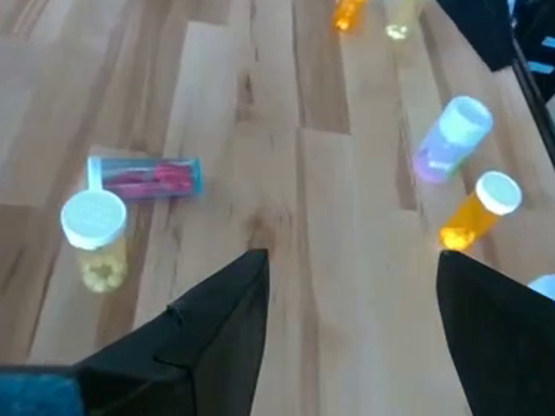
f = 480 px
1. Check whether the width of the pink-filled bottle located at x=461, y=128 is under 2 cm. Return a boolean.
false
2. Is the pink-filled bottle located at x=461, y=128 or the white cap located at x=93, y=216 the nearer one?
white cap
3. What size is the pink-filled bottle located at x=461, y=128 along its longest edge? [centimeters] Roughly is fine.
7
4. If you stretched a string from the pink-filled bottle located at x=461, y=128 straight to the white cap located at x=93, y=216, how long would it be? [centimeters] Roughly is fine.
23
